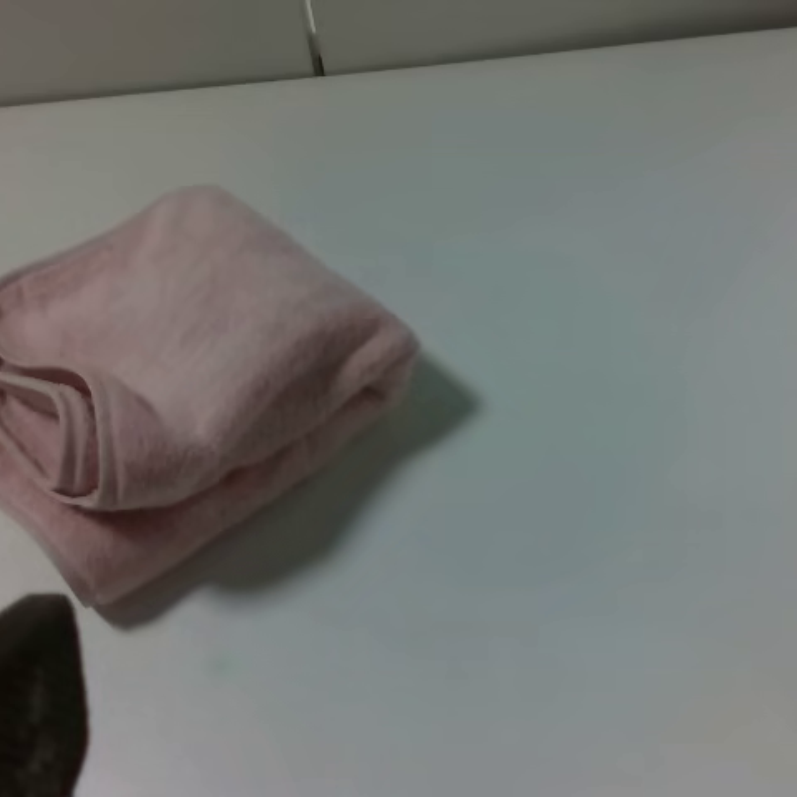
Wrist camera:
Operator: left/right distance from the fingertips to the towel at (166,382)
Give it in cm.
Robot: The lateral offset of the towel at (166,382) from the gripper fingertips is 11.6 centimeters to the left.
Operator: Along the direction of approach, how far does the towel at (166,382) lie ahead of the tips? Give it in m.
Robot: In the gripper's forward direction, the gap from the tips to the towel at (166,382) measures 0.302 meters.
